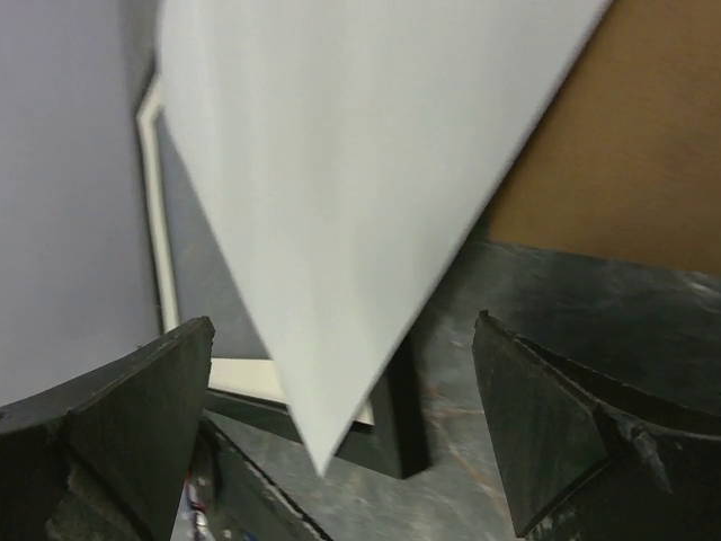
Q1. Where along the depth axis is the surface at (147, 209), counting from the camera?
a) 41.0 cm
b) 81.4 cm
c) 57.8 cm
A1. c

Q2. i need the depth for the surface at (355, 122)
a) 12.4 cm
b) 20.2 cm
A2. b

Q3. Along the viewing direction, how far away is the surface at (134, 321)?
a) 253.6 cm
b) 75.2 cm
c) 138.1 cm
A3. b

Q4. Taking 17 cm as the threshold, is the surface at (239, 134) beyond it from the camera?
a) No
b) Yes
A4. b

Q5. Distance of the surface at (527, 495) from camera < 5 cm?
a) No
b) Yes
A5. a

